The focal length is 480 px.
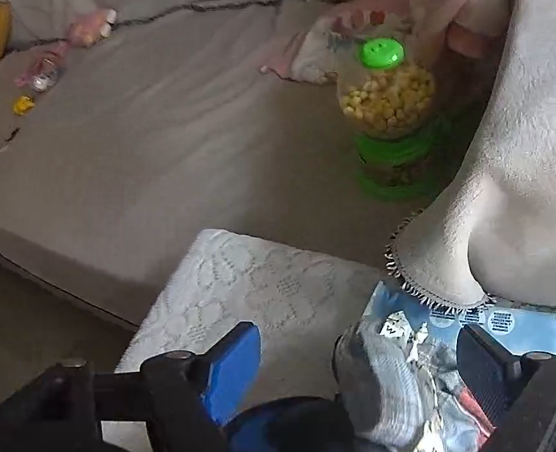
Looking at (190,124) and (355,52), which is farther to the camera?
(190,124)

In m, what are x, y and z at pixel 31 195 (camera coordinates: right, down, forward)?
(-0.422, -0.049, 0.733)

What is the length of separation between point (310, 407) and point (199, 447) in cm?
12.6

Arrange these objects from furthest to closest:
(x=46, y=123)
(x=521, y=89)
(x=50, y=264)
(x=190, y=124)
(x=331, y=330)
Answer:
(x=46, y=123), (x=50, y=264), (x=190, y=124), (x=331, y=330), (x=521, y=89)

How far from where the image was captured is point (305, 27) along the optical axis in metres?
0.668

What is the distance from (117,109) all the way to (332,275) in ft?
1.863

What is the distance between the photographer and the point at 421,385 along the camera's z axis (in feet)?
0.552

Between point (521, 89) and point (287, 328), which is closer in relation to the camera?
point (521, 89)

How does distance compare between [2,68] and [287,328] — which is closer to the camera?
[287,328]

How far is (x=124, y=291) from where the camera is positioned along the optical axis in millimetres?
570

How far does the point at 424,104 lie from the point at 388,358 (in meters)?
0.245

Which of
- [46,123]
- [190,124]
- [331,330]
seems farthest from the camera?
[46,123]

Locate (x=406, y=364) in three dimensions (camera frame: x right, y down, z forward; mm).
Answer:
(50, 56, 180)

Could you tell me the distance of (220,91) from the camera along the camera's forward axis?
2.133ft

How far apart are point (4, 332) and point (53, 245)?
786 mm

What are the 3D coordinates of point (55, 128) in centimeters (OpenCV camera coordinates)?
(-42.5, -17.8, 82.1)

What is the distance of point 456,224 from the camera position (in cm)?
20.4

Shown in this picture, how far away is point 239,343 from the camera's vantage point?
11.6cm

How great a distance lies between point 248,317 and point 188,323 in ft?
0.162

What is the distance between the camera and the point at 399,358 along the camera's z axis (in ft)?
0.597

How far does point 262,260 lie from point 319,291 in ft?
0.182

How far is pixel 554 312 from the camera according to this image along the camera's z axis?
0.239m

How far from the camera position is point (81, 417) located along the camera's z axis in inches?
2.79
